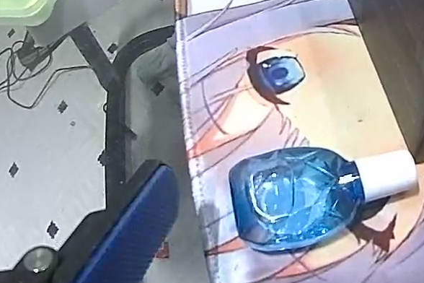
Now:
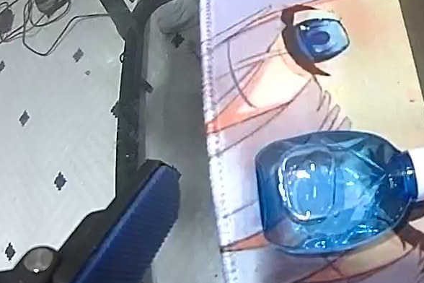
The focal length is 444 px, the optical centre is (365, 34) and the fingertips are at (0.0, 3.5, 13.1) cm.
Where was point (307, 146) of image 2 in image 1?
[271, 161]
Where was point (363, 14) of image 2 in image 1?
[316, 50]
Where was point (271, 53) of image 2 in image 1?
[239, 89]
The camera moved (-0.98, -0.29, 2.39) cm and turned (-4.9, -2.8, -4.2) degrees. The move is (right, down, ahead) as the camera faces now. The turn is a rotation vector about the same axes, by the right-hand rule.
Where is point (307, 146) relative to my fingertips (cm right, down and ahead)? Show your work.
Match in image 1: (271, 161)
Lens distortion: small
Without the rotation = (271, 161) rotated by (4.9, 2.8, 4.2) degrees = (288, 114)
Parallax in y = 114 - 146 = -32 px
Pixels from centre = 114 - 34 = 80 px
Depth = (focal length * move down - pixels from centre * move ahead) / parallax = (444 * (-0.29) - 80 * 2.39) / (-32) = (-128.76 - 191.2) / (-32) = -319.96 / (-32) = 10.0 cm
Right of the camera = (x - centre x) * depth / focal length = (307 - 365) * 10.0 / 444 = -1.3 cm
Down from the camera = (y - centre y) * depth / focal length = (146 - 34) * 10.0 / 444 = 2.5 cm
From the fingertips = (right, down, depth) - fingertips = (-1.3, 2.5, 10.0) - (0.0, 3.5, 13.1) = (-1.3, -1.0, -3.1) cm
Between the fingers? maybe
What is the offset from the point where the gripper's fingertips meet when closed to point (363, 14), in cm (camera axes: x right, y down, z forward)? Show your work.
Match in image 1: (316, 50)
Lens distortion: small
Without the rotation = (316, 50) rotated by (4.9, 2.8, 4.2) degrees = (338, 9)
Parallax in x = 338 - 363 = -25 px
Pixels from centre = 338 - 365 = -27 px
Depth = (focal length * move right - pixels from centre * move ahead) / parallax = (444 * (-0.98) - (-27) * 2.39) / (-25) = (-435.12 - (-64.53)) / (-25) = -370.59 / (-25) = 14.8 cm
Right of the camera = (x - centre x) * depth / focal length = (363 - 365) * 14.8 / 444 = -0.1 cm
Down from the camera = (y - centre y) * depth / focal length = (14 - 34) * 14.8 / 444 = -0.7 cm
From the fingertips = (right, down, depth) - fingertips = (-0.1, -0.7, 14.8) - (0.0, 3.5, 13.1) = (-0.1, -4.2, 1.7) cm
Between the fingers? no
